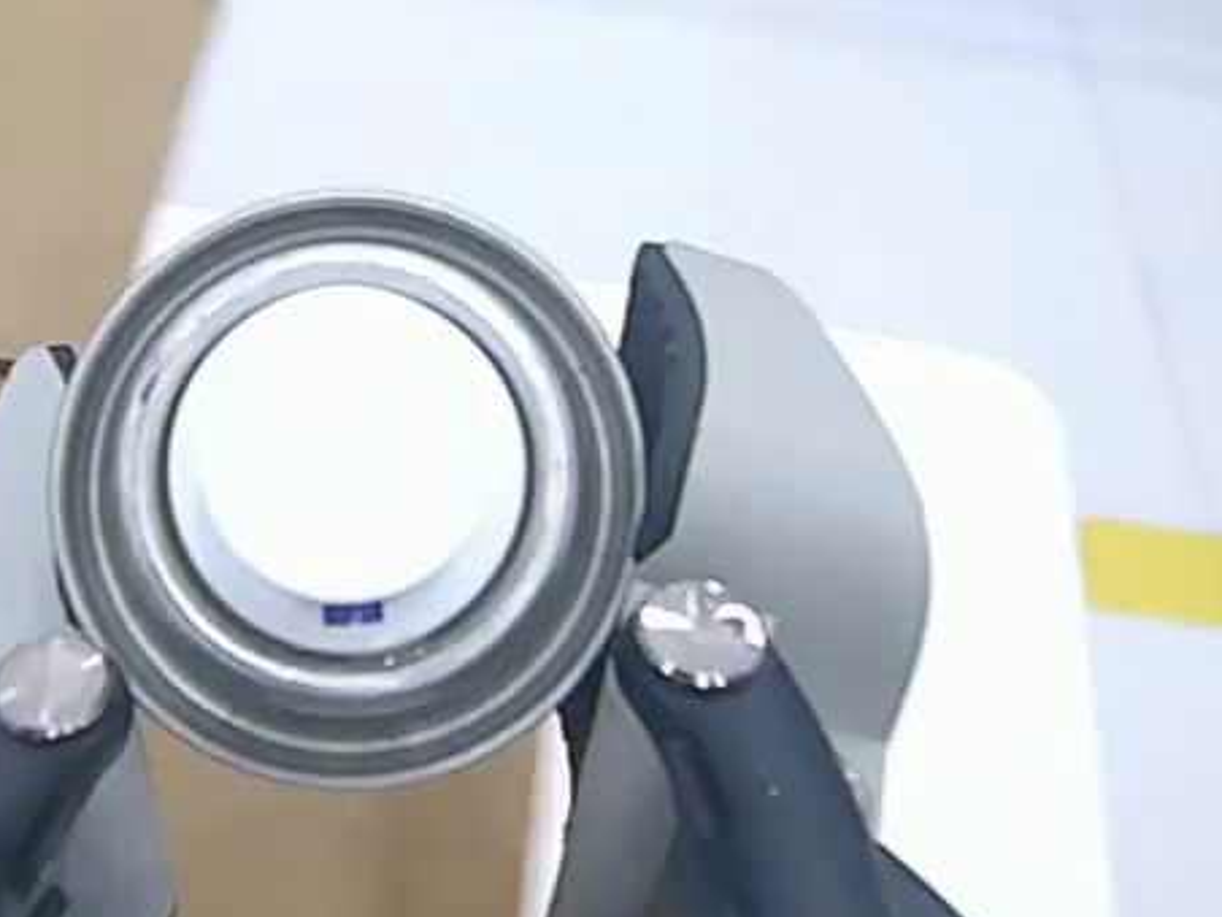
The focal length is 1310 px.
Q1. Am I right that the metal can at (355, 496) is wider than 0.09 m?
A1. No.

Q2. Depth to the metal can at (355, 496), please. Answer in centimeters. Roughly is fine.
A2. 10 cm.

